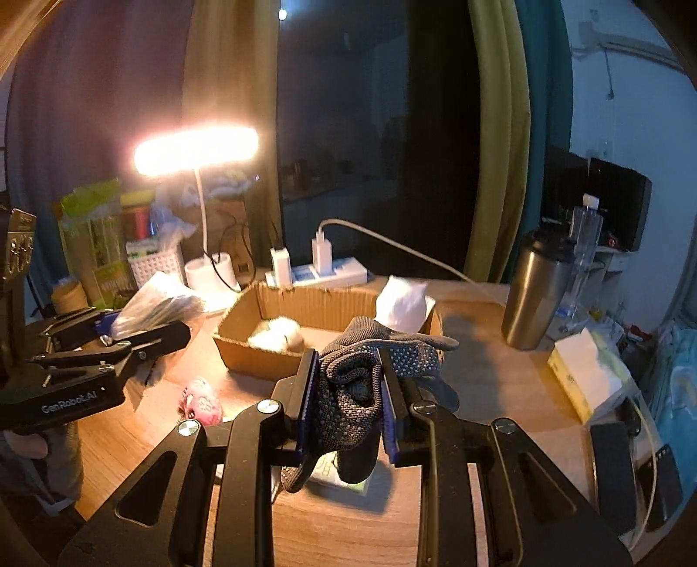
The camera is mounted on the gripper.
Query: Can you measure the limp grey dotted glove seen at <362, 384> to point <326, 101>? Give it in centimeters. No need to be exact. Don't use digits.
Result: eighty centimetres
Query: Relative to point <149, 284>, how far back does point <175, 269> sit? Give it in centimeters. No need to be exact. Don't use digits.
Result: twenty-five centimetres
Query: Need the closer of the limp grey dotted glove seen at <362, 384> and point <140, 430> to the camera.
Result: the limp grey dotted glove seen at <362, 384>
Query: Depth to point <359, 184>, please. Give it in centimeters. No need to be exact. Don't use digits.
Result: eighty centimetres
Query: Say the depth of point <190, 145>. Give it in centimeters. No need to be exact. Don't use digits.
Result: twenty-four centimetres
Query: Point <190, 145> and point <140, 430>: distance? Give it in centimeters. No need to be exact. Don't use digits.
Result: thirty-four centimetres
Query: Give the depth of point <485, 137> relative to the camera. Give it in centimeters. No need to be exact. Don't use digits.
Result: sixty-eight centimetres
